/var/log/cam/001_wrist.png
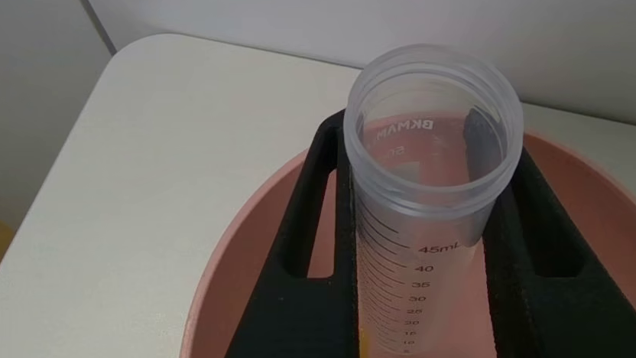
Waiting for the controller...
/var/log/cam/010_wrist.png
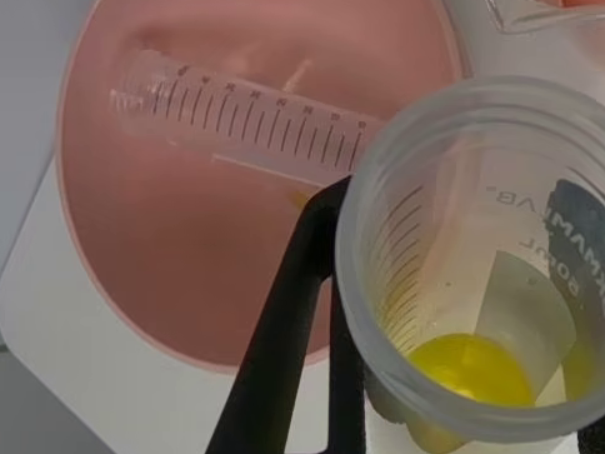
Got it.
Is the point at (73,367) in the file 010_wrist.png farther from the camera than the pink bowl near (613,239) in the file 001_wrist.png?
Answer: Yes
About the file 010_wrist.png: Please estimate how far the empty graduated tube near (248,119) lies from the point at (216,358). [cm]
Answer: Approx. 8 cm
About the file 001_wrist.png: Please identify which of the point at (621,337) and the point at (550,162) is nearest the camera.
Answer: The point at (621,337)
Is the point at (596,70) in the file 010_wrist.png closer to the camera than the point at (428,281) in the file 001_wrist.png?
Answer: No
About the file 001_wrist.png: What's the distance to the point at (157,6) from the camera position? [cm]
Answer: Approx. 25 cm
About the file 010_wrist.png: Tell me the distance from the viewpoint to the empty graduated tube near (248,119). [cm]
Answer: Approx. 28 cm
